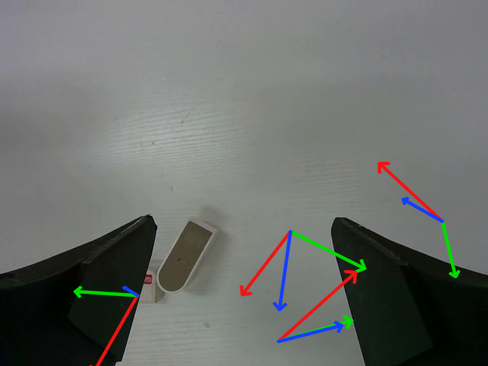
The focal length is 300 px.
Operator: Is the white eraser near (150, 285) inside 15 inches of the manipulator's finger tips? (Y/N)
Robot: Y
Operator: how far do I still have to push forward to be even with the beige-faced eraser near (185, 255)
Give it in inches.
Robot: 1.4 inches
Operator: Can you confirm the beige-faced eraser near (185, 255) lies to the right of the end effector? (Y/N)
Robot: N
